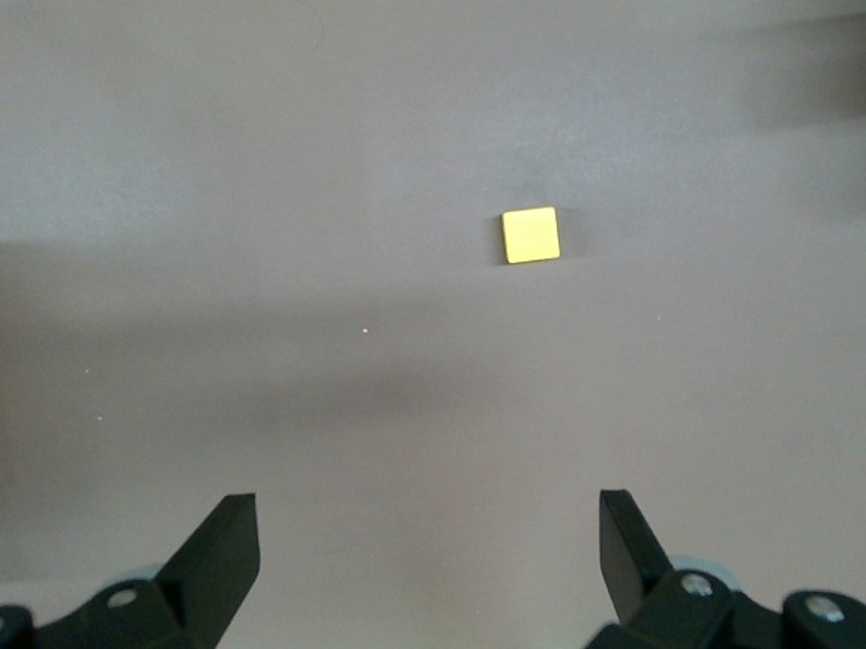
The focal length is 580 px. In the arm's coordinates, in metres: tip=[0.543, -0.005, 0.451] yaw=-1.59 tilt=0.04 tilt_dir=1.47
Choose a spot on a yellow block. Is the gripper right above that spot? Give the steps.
Yellow block: at (530, 235)
Where the gripper would land: (472, 299)
Gap right in the picture ≈ 0.059 m
Gap up in the picture ≈ 0.067 m
Picture right, in the arm's axes = (cos(yaw), sin(yaw)) = (cos(-1.59), sin(-1.59)) = (-0.019, -1.000)
Picture up, in the arm's axes = (-sin(yaw), cos(yaw)) = (1.000, -0.019)
Move = gap right * picture right + gap up * picture up = 0.059 * (-0.019, -1.000) + 0.067 * (1.000, -0.019) = (0.066, -0.060) m
Goal = tip + move = (0.543, -0.005) + (0.066, -0.060) = (0.609, -0.065) m
Length of the move = sqrt(0.066^2 + (-0.060)^2) = 0.089 m
Lined up (within 0.02 m)? 0.089 >= 0.02, so no
